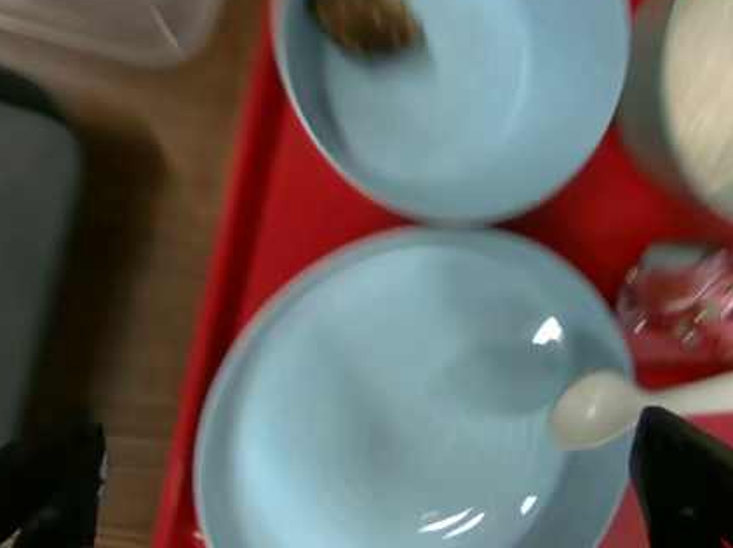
Compute the up-down displacement of the small blue bowl near (460, 122) from the gripper's pointing axis in the gripper's frame. (Unit: cm) -> Approximately 1.3 centimetres up.
Left or right: which way must the jaws travel to line up with the small blue bowl near (460, 122)? -> Right.
Is the white spoon near (599, 407) found on the right side of the jaws from the camera's view? Reply YES or NO. -> YES
If the end effector travels 18 centimetres straight along where it's pointed, does it stop short of the white spoon near (599, 407)? Reply YES or NO. -> NO
Along the direction of approach, how far does the small blue bowl near (460, 122) lie ahead of the tips, in cm? -> 15.5 centimetres more.
